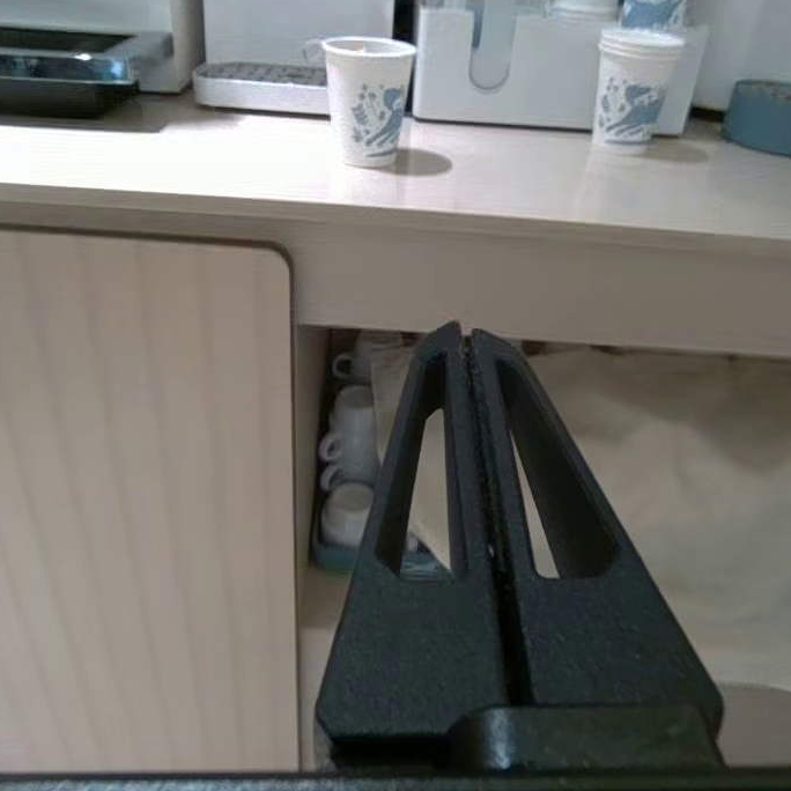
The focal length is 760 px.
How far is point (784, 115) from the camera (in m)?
0.735
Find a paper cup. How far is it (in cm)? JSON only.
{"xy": [367, 60], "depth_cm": 56.7}
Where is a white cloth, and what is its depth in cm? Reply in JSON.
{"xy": [783, 471], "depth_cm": 81.9}
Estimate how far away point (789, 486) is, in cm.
82.0
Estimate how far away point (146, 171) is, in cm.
57.8
